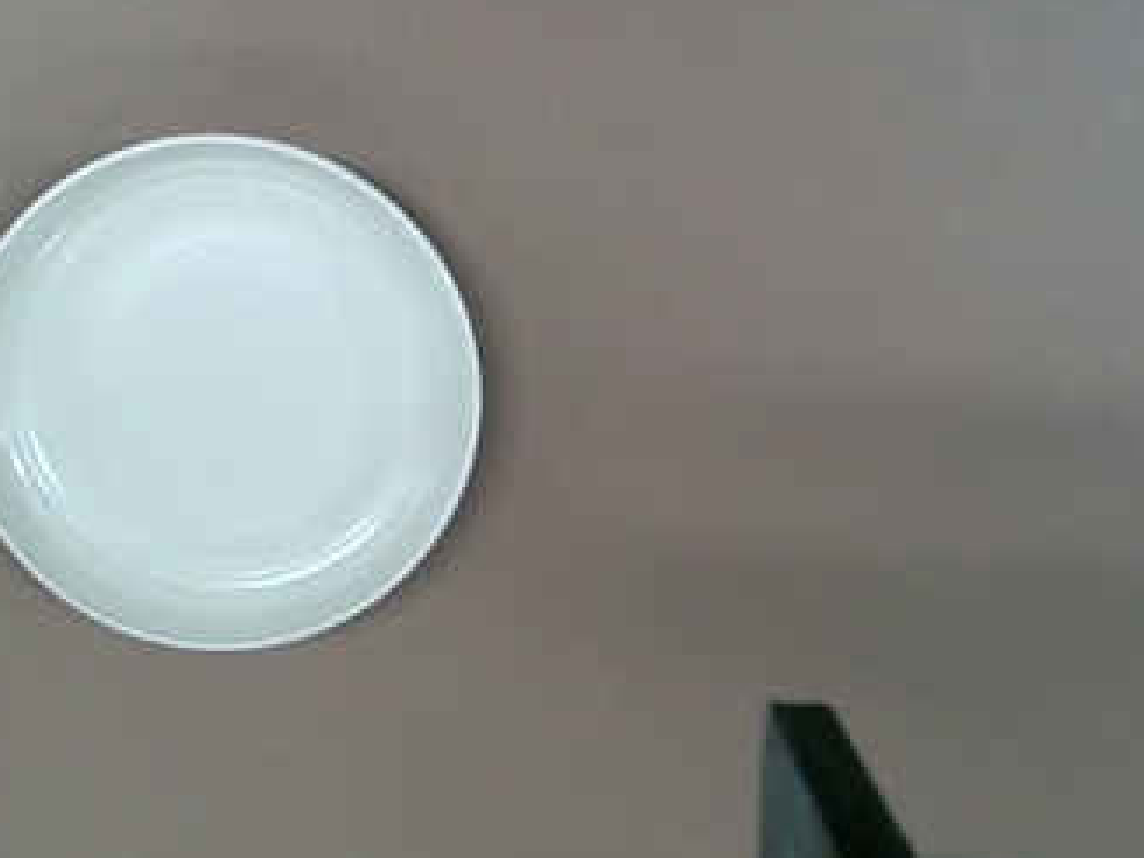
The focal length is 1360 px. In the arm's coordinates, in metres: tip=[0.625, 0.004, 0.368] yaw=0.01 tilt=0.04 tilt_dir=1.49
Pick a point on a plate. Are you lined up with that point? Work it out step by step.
Plate: pixel (215, 365)
Where the gripper would land: (426, 325)
Offset right in the picture ≈ -0.083 m
Offset up in the picture ≈ -0.016 m
Picture right, in the arm's axes = (cos(yaw), sin(yaw)) = (cos(0.01), sin(0.01)) = (1.000, 0.010)
Picture up, in the arm's axes = (-sin(yaw), cos(yaw)) = (-0.010, 1.000)
Move = offset right × picture right + offset up × picture up = -0.083 × (1.000, 0.010) + (-0.016) × (-0.010, 1.000) = (-0.083, -0.017) m
Target = tip + move = (0.625, 0.004) + (-0.083, -0.017) = (0.542, -0.013) m
Length of the move = √((-0.083)² + (-0.017)²) = 0.085 m
Lined up (within 0.02 m)? 0.085 ≥ 0.02, so no
